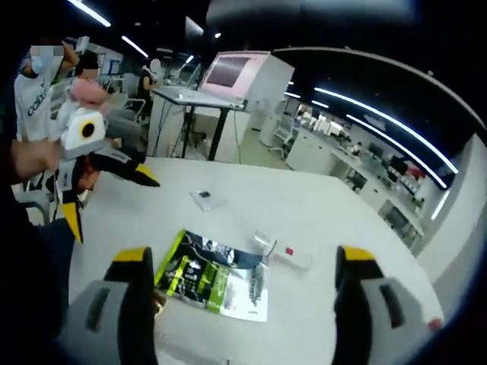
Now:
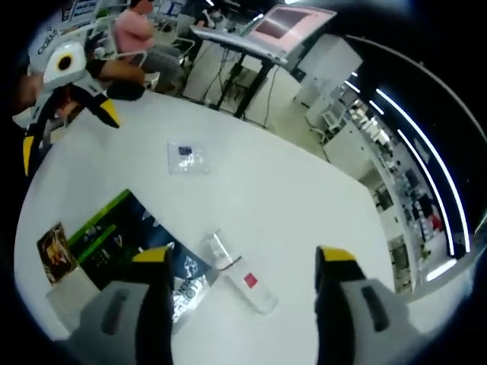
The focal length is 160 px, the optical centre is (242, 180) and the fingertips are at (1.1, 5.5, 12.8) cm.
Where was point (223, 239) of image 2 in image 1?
[261, 234]
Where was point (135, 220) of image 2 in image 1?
[199, 246]
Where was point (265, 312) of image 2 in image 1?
[308, 267]
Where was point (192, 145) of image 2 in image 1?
[207, 190]
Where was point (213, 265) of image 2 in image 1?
[262, 254]
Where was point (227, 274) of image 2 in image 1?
[275, 254]
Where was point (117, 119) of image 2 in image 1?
[154, 181]
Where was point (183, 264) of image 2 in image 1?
[245, 260]
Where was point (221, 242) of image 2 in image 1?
[260, 239]
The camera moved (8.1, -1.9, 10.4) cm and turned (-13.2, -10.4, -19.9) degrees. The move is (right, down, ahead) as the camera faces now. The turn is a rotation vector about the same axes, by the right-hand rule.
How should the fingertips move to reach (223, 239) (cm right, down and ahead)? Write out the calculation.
Same point in image 1: (261, 234)
Lens distortion: small
Without the rotation = (261, 234) rotated by (13.2, 10.4, 19.9) degrees = (276, 205)
Parallax in x = 276 - 223 = 53 px
Pixels from centre = 276 - 242 = 34 px
Depth = (focal length * move right - pixels from centre * move ahead) / parallax = (160 * 8.1 - 34 * 10.4) / 53 = (1296 - 353.6) / 53 = 942.4 / 53 = 17.8 cm
Right of the camera ~ -2.2 cm
Down from the camera ~ 7.0 cm
Offset = (right, down, depth) - fingertips = (-2.2, 7.0, 17.8) - (1.1, 5.5, 12.8) = (-3.3, 1.5, 5.0) cm
Between the fingers? no
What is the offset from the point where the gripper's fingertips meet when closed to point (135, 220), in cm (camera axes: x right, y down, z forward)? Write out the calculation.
Same point in image 1: (199, 246)
Lens distortion: too large to triangulate
Depth by eye ~ 15.5 cm
Right of the camera ~ -12.6 cm
Down from the camera ~ 4.7 cm
Offset = (right, down, depth) - fingertips = (-12.6, 4.7, 15.5) - (1.1, 5.5, 12.8) = (-13.7, -0.8, 2.7) cm
Between the fingers? no
